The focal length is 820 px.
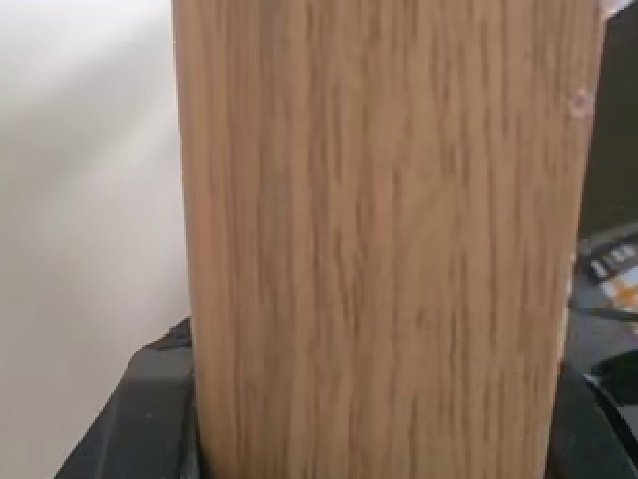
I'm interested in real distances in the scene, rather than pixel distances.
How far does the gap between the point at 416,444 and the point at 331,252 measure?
0.017m

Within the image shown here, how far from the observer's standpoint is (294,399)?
64 mm

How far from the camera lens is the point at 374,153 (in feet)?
0.204

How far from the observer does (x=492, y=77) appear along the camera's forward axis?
63 millimetres

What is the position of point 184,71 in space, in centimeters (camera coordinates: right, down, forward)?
(-1.1, -1.3, 6.5)

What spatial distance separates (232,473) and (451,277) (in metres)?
0.025

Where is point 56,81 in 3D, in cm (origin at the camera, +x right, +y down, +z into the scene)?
(-7.6, -4.6, 23.4)

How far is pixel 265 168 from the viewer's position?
0.062m

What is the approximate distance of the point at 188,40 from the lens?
2.52 inches

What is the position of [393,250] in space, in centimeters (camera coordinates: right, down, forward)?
(0.6, 0.1, 6.3)

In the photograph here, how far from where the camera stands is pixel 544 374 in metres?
0.066

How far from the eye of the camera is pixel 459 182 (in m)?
0.063

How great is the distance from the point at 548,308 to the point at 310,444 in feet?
0.071

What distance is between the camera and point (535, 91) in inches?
2.48

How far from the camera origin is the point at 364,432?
64 mm

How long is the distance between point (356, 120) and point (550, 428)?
0.100 ft
